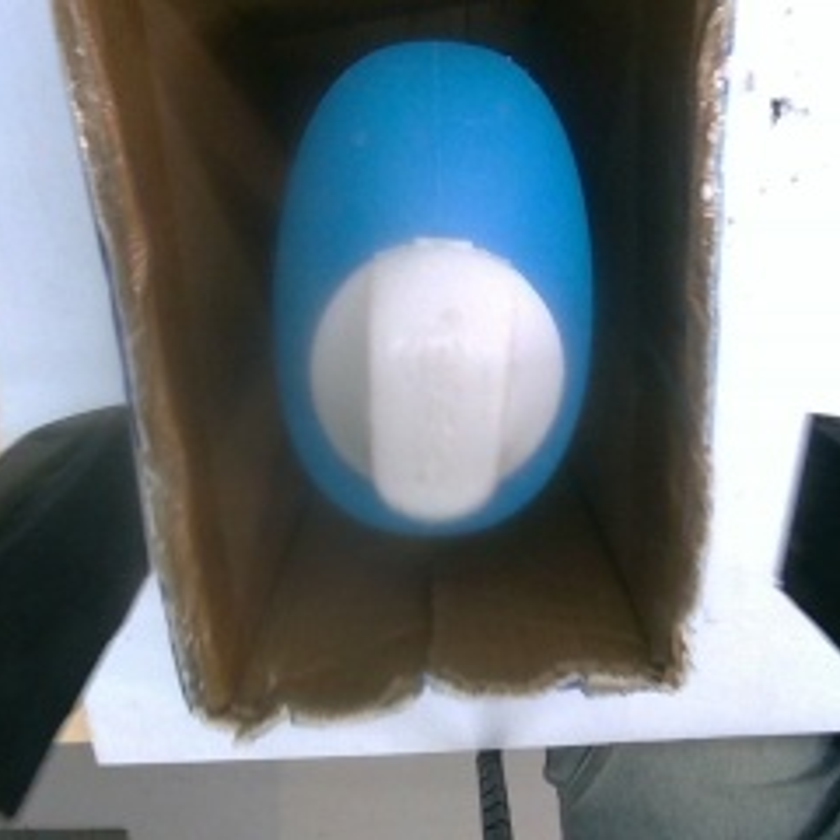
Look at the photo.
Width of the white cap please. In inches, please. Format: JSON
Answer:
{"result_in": 1.2}
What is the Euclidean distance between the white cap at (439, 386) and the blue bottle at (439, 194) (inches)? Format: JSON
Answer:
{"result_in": 1.1}
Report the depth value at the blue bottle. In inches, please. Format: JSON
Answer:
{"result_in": 4.0}
